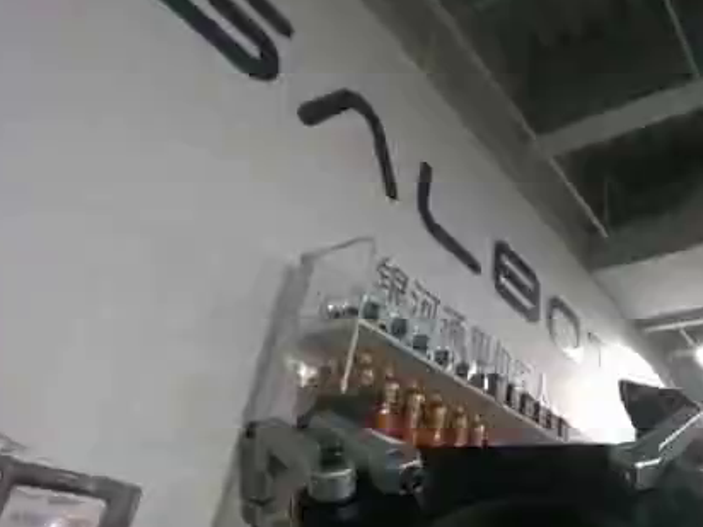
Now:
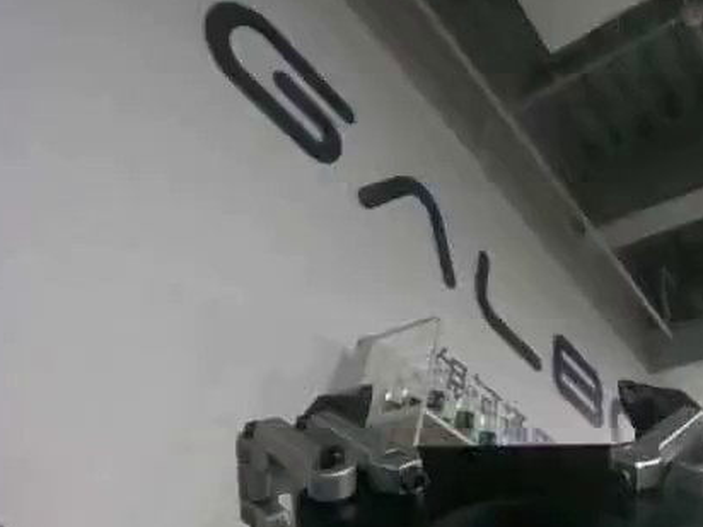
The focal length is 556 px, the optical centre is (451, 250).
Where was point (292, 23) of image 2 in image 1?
out of view
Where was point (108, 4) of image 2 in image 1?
out of view
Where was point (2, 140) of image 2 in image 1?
out of view
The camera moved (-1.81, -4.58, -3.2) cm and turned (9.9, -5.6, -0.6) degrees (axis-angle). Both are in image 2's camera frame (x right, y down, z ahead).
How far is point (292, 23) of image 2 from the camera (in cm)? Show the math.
Same point in image 1: out of view, so can't triangulate
Estimated depth ≈ 138.4 cm
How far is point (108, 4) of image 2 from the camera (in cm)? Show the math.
Same point in image 1: out of view, so can't triangulate
Estimated depth ≈ 101.9 cm
